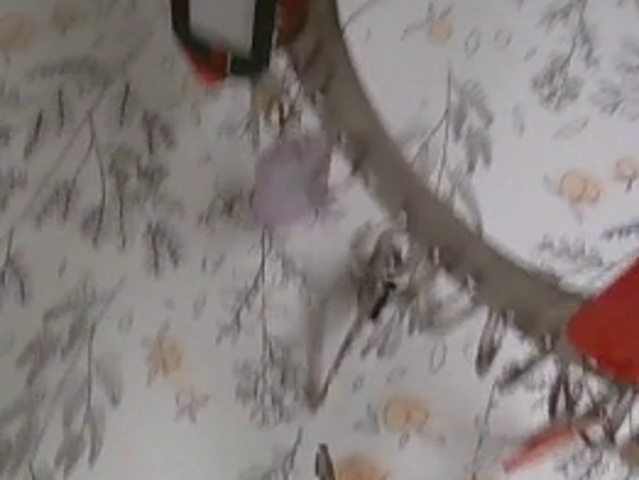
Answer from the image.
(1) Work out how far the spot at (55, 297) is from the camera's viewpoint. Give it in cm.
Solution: ~29.7 cm.
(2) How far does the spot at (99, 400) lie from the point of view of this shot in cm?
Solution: ~28.5 cm.
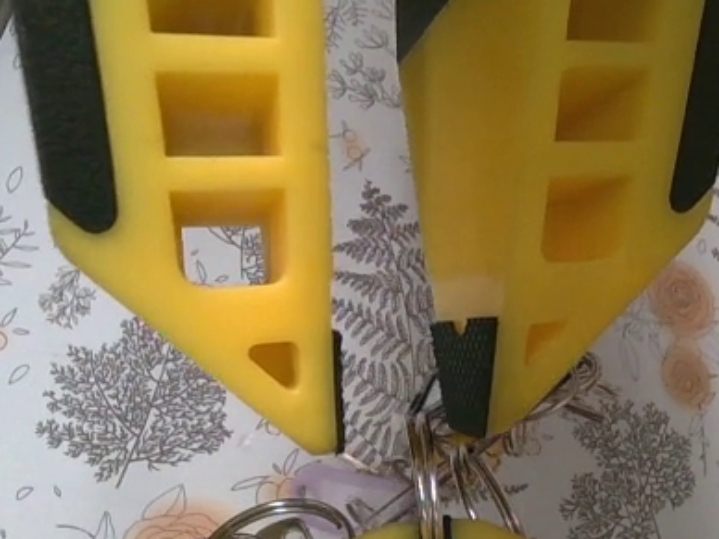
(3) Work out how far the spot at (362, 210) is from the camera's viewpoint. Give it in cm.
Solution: ~31.8 cm.
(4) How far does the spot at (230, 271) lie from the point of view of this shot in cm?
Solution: ~29.1 cm.
